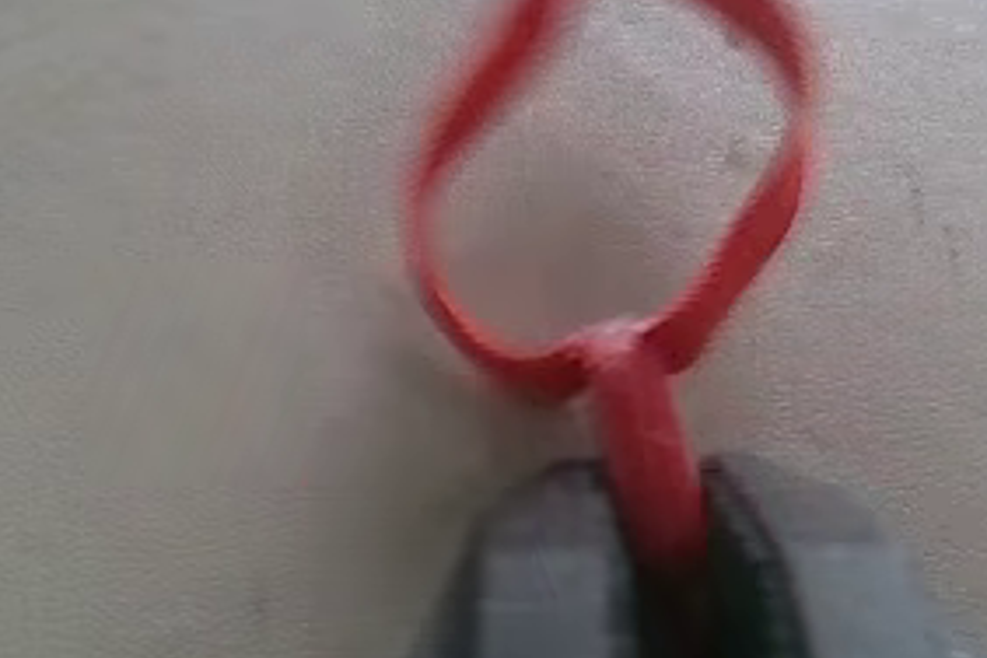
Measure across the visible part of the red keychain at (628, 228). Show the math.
Physical size ≈ 2.8 cm
Edge pixels: (415, 166), (761, 268)
Size in pixels = √((761 − 415)² + (268 − 166)²) = 361 px
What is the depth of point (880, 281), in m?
0.118
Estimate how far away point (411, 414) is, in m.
0.108
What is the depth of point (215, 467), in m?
0.105
